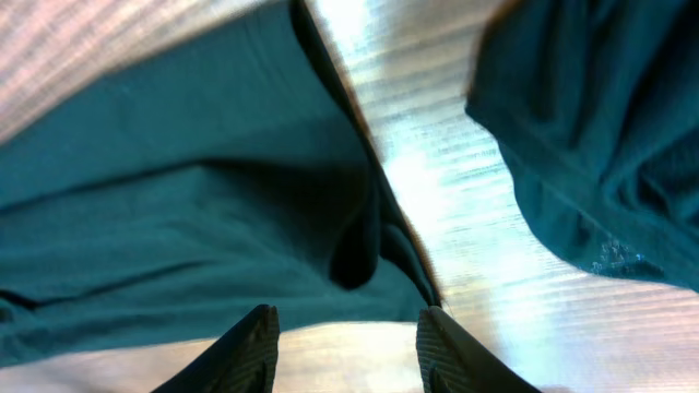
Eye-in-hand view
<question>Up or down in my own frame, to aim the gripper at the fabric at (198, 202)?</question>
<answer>To aim directly at the fabric at (198, 202), the end effector must shift, in its own frame, down.</answer>
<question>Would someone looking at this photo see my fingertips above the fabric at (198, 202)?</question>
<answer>No.</answer>
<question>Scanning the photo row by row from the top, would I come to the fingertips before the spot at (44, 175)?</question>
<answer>No.</answer>
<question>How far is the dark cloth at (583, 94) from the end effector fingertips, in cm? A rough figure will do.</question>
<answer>Around 11 cm, I'd say.</answer>
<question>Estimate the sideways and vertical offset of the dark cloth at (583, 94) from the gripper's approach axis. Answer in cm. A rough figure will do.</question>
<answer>It's 8 cm right and 5 cm up in the gripper's frame.</answer>
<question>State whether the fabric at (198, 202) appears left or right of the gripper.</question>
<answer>Left, as far as I can tell.</answer>
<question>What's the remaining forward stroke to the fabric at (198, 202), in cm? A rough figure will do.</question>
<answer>Approximately 12 cm.</answer>
